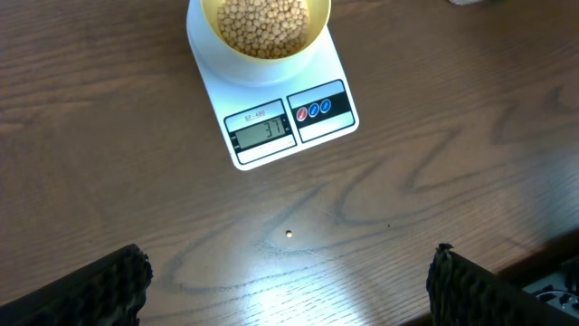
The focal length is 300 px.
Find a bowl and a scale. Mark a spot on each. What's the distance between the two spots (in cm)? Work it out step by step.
Bowl: pixel (322, 13), depth: about 28.4 cm
Scale: pixel (284, 108), depth: about 32.9 cm
Gap in the image plane: about 9.3 cm
Depth gap = 32.9 - 28.4 = 4.5 cm
Total distance = sqrt(gap in the image plane^2 + depth gap^2) = sqrt(9.3^2 + 4.5^2) = 10.3 cm
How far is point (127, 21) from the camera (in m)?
0.33
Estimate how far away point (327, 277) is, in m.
0.35
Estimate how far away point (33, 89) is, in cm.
31.6
